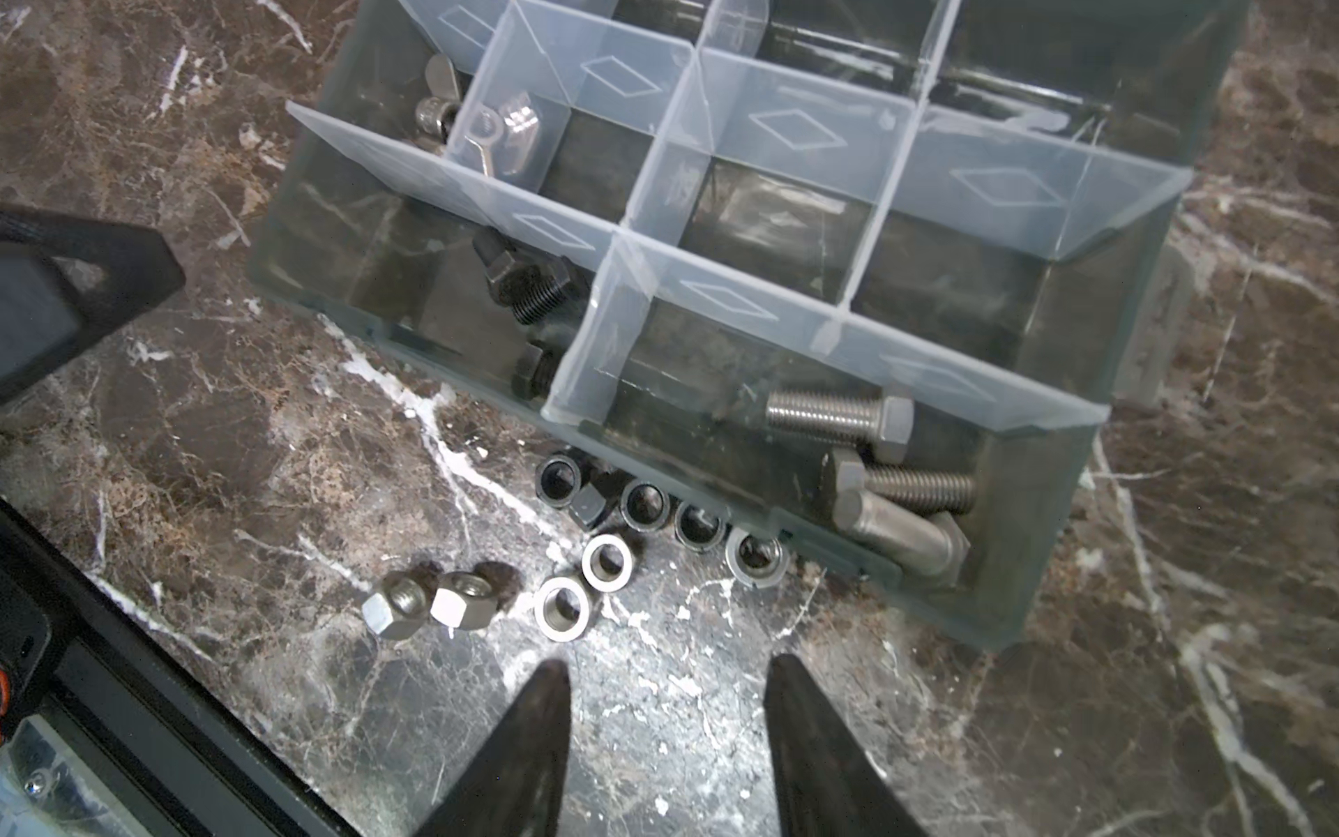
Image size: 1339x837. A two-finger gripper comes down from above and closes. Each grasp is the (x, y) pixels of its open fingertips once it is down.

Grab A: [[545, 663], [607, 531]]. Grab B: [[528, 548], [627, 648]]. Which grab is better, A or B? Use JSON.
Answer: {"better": "B", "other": "blocked"}

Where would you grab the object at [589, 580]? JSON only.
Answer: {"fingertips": [[524, 541], [659, 629]]}

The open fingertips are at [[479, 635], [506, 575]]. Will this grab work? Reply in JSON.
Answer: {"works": true}

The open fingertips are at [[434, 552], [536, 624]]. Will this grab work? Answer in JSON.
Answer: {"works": true}

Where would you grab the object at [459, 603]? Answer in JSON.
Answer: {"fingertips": [[462, 638], [495, 556]]}

